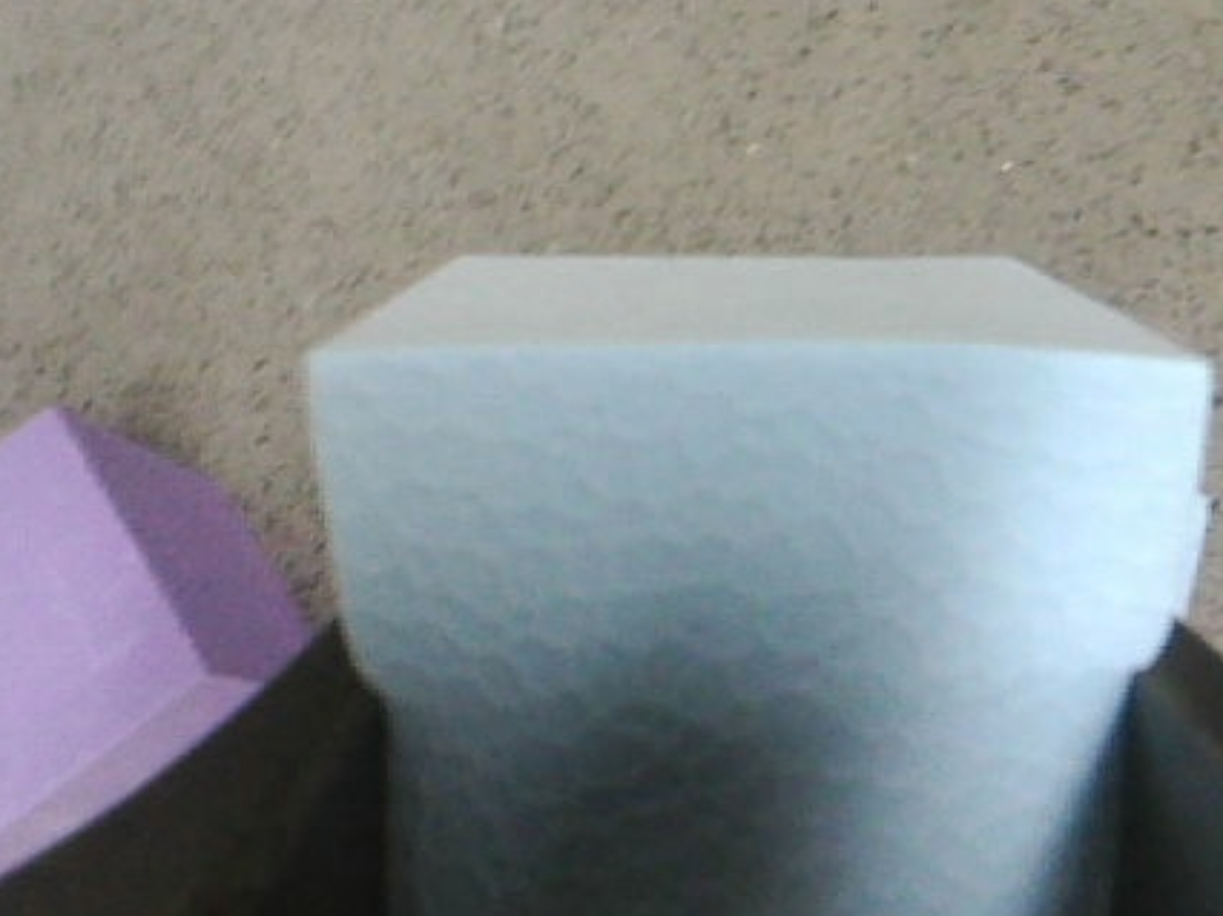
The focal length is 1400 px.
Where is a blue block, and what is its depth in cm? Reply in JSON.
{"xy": [747, 704], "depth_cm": 9.4}
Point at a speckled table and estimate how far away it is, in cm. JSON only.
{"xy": [776, 38], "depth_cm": 32.5}
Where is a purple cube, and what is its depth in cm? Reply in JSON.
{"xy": [47, 644], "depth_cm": 23.6}
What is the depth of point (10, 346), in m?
0.33
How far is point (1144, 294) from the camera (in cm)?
29.3
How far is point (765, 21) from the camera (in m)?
0.33
